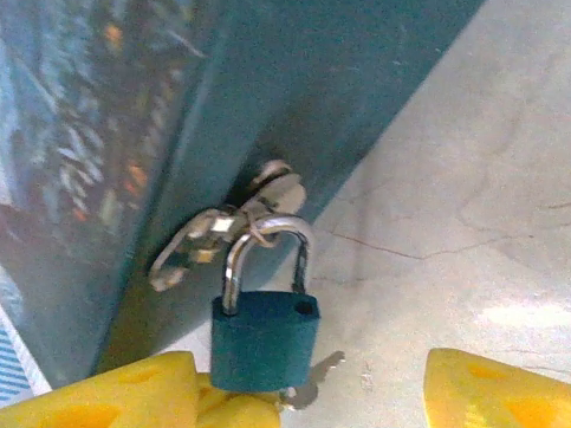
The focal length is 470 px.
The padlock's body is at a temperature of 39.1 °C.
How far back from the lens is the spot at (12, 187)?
The spot at (12, 187) appears at a camera distance of 10.5cm.

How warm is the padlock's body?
39.1 °C

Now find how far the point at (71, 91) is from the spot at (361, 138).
The distance separating the spot at (361, 138) and the point at (71, 91) is roughly 6.5cm.

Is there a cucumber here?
No, there isn't.

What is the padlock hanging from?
A metal latch

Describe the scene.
A teal padlock with a silver shackle hangs from a metal latch on a dark teal surface. A pale, cracked surface fills the right side. Yellow gripper fingers reach in from the bottom edge.

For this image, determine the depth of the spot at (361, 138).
Seen from the camera, the spot at (361, 138) lies at a depth of 11.2cm.

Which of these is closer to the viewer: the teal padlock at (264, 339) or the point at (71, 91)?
The teal padlock at (264, 339) and the point at (71, 91) differ in depth, and the closer of them is the point at (71, 91).

